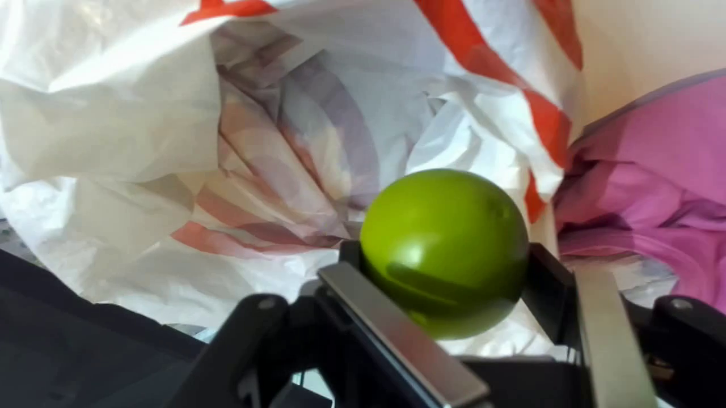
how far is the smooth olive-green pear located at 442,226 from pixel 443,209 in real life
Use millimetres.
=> 6
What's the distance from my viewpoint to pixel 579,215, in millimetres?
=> 294
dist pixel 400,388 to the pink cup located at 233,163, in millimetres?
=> can't see any pink cup
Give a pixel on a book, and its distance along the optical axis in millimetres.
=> not visible
